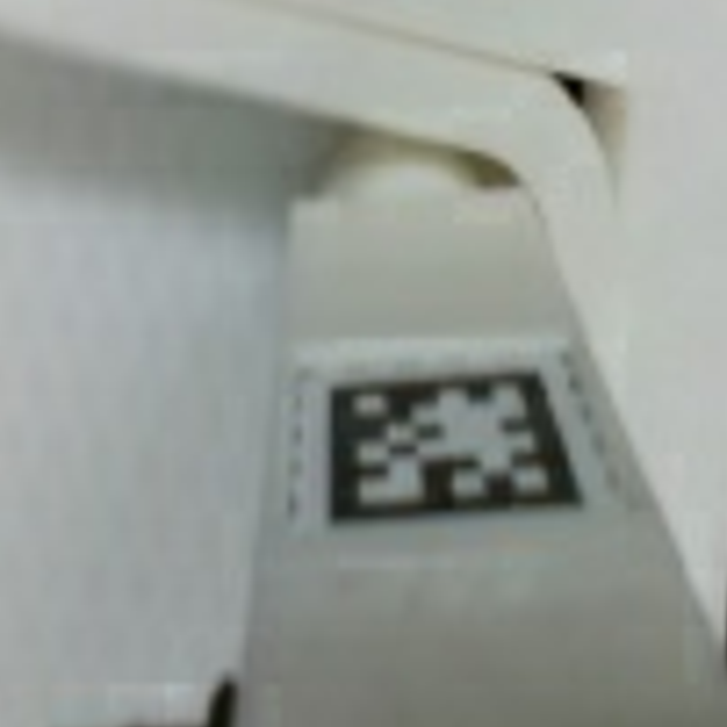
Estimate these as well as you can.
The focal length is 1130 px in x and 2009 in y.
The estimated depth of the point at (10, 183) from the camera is 17.4 centimeters.
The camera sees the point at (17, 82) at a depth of 17.2 centimeters.
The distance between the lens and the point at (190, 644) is 18.5 centimeters.
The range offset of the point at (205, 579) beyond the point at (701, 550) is 2.8 centimeters.
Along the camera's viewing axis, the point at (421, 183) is 15.5 centimeters out.
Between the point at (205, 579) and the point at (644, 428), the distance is 7.1 centimeters.
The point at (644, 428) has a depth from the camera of 15.4 centimeters.
